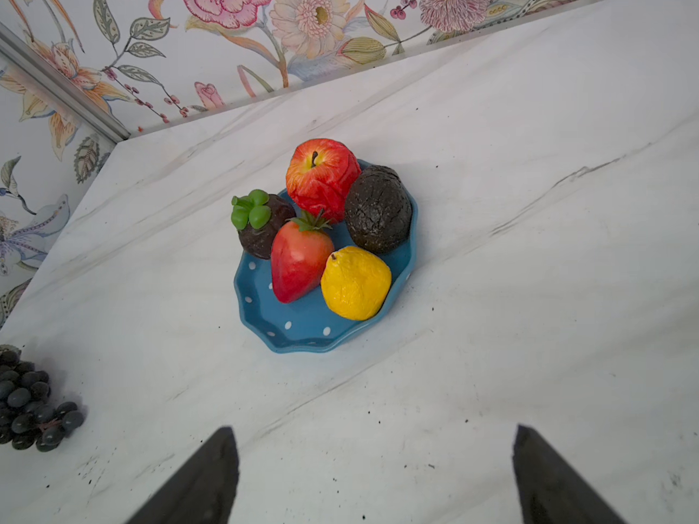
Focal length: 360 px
Question: Which is positioned closer to the gripper's fingertips, the green-topped dark fruit seen at column 261, row 213 or the lemon?
Answer: the lemon

Question: Tell me the name of whichever is closer to the gripper's fingertips, the red apple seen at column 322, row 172 or the avocado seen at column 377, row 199.
Answer: the avocado

Question: In this photo, is the blue dotted fruit bowl seen at column 297, row 325 on the right or the left side of the gripper?
Answer: left

Question: Using the avocado as the origin, is the blue dotted fruit bowl seen at column 297, row 325 up or down along the image's vertical axis?
Answer: down

